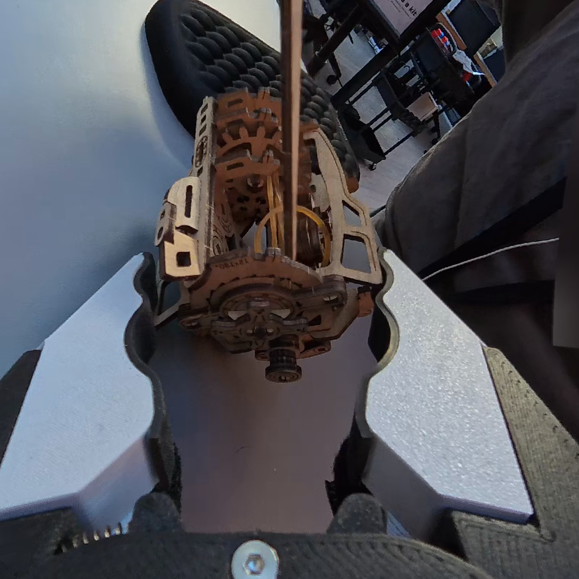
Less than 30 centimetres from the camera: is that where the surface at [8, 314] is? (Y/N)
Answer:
Y
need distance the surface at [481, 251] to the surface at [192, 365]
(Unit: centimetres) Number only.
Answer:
23.6
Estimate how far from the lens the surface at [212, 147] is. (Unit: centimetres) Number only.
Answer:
13.6
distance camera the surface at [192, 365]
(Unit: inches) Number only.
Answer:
6.2
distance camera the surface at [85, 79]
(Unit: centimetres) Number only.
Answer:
18.1
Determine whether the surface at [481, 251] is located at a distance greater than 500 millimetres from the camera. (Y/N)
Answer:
N
